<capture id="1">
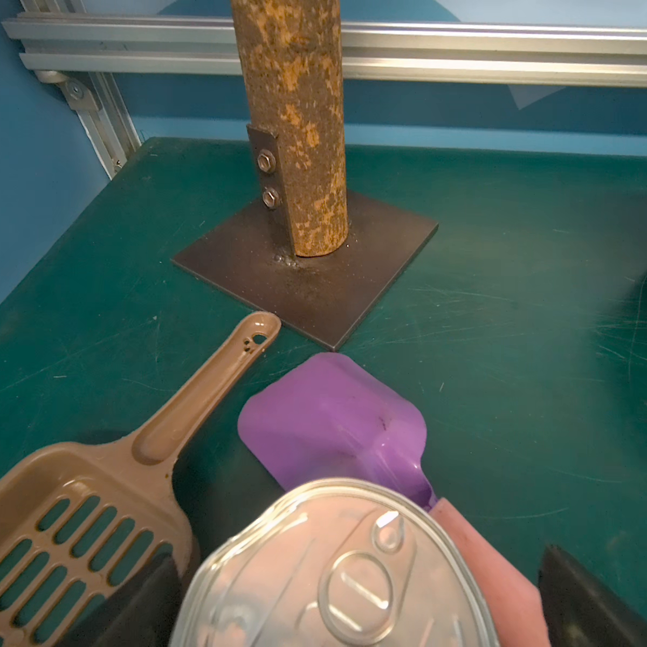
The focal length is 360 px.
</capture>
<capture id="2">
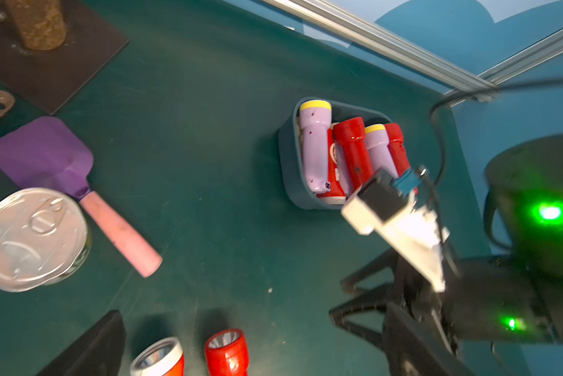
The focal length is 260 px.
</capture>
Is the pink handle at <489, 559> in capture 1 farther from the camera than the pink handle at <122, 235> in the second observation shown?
no
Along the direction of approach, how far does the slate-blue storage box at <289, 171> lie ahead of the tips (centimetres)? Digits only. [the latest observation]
26.0
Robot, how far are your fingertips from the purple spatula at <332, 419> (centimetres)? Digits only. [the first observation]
6.5
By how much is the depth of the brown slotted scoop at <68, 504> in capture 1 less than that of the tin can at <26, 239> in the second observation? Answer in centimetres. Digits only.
5.7
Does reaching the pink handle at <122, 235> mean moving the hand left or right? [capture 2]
left
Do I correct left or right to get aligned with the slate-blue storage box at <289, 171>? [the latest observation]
right
